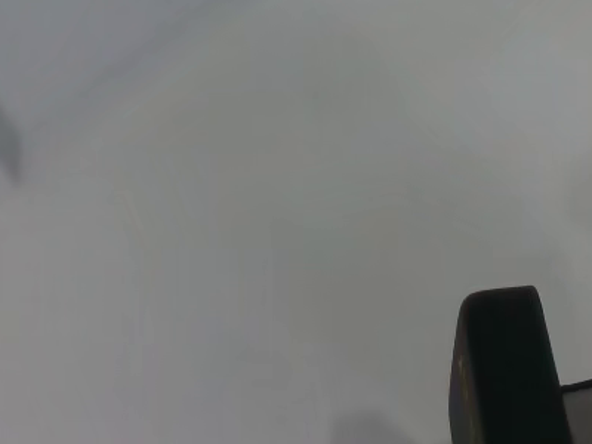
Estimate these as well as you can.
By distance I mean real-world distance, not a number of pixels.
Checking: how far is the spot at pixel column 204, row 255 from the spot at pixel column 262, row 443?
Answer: ~8 cm
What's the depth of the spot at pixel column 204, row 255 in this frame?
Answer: ~37 cm
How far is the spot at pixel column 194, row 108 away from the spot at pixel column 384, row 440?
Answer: ~17 cm
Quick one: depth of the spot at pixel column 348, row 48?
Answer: ~40 cm
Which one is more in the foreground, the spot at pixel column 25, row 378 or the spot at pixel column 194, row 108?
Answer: the spot at pixel column 25, row 378
